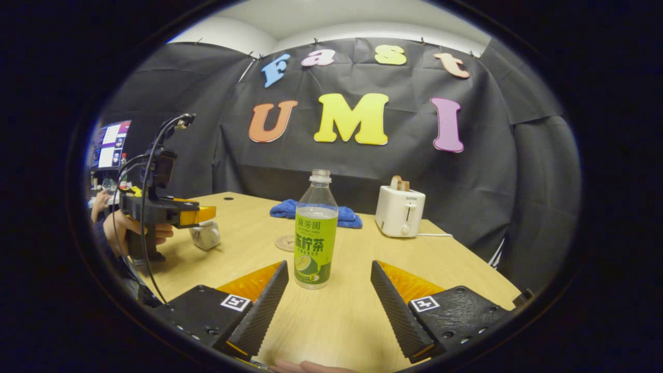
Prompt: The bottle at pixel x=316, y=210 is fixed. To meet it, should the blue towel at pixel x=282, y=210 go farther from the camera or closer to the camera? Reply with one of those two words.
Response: closer

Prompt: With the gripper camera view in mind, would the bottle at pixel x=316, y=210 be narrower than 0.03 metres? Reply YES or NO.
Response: NO

